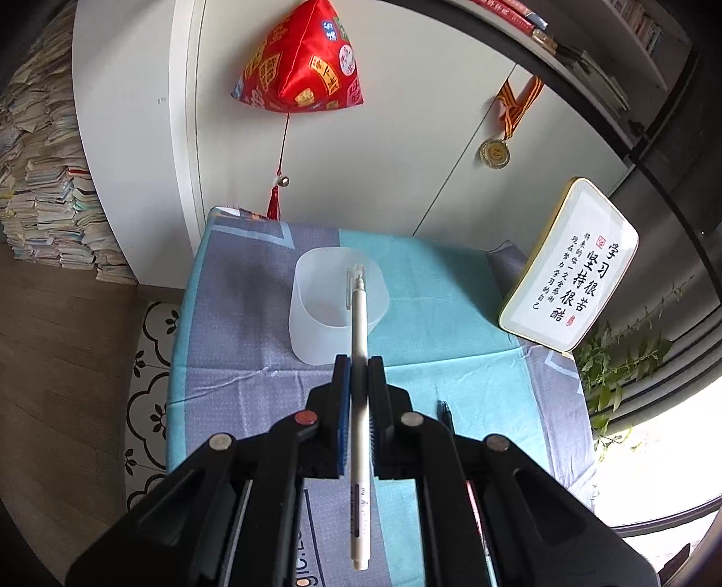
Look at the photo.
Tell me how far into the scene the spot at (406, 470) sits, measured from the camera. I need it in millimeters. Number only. 67
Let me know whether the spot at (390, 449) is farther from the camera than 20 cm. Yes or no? No
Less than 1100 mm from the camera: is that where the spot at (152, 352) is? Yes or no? Yes
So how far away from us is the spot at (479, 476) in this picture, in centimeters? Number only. 6
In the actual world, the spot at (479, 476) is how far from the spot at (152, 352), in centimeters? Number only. 87
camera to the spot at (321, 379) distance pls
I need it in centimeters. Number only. 25
